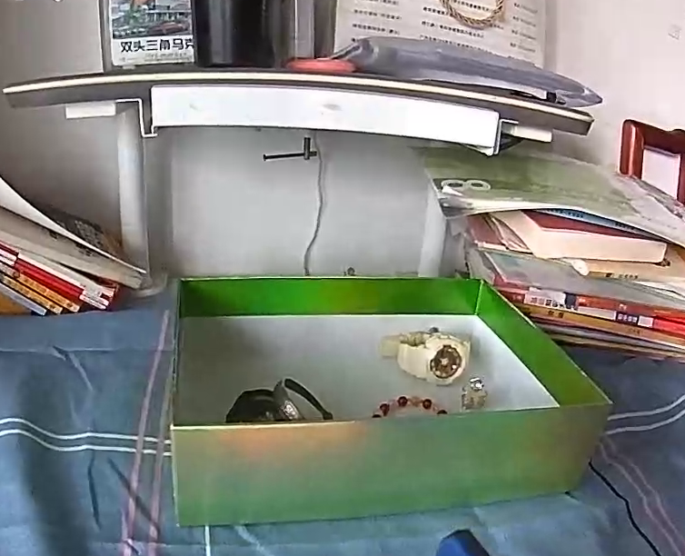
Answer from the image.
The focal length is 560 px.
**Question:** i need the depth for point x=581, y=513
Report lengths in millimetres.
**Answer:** 332

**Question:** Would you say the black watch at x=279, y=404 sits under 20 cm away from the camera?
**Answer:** No.

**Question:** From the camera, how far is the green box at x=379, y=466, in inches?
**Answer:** 11.7

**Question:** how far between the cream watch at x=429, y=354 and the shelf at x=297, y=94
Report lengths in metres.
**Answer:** 0.226

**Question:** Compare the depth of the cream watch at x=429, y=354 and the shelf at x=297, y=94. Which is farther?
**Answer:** cream watch

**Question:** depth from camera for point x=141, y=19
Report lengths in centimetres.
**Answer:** 43.8

